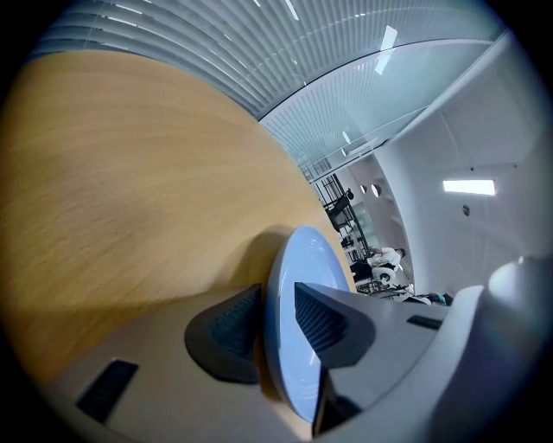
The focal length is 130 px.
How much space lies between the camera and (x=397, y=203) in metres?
2.71

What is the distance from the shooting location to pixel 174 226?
2.92 inches

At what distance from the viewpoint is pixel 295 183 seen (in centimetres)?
36.8

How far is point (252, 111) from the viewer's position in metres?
0.39

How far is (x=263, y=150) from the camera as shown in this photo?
0.27 meters

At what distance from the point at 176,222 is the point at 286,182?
10.45 inches

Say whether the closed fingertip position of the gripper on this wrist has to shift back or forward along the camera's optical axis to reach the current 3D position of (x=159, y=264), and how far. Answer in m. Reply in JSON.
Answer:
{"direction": "back", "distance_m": 0.053}

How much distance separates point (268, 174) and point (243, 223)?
0.458 feet

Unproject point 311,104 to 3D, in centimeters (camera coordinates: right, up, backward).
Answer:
(14.0, 49.4, -44.1)

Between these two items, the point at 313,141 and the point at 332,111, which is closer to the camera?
the point at 332,111

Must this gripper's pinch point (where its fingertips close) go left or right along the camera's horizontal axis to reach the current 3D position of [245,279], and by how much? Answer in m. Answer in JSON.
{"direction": "left", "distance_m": 0.036}

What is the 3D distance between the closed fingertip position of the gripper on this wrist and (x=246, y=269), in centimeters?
3.7

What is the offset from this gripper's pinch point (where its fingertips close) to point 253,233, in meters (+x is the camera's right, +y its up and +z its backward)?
(-0.035, 0.039, -0.028)

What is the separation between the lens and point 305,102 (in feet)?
1.38

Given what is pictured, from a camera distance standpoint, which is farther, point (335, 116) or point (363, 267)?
point (363, 267)

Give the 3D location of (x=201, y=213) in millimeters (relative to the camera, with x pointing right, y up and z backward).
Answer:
(-62, 5, -96)

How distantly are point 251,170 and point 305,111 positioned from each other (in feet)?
1.71

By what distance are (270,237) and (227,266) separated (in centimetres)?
7.1

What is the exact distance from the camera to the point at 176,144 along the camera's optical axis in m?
0.09

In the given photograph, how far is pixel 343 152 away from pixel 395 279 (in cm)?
227.1

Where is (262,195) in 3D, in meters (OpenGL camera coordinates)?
(-0.024, 0.036, -0.188)

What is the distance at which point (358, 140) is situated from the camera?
4.065 feet

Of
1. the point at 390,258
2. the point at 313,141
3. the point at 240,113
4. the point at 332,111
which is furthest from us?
the point at 390,258

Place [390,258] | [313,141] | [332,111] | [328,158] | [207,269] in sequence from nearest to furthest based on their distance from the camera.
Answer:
[207,269] < [332,111] < [313,141] < [328,158] < [390,258]

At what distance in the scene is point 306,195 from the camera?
16.33 inches

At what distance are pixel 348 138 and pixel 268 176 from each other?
4.359 feet
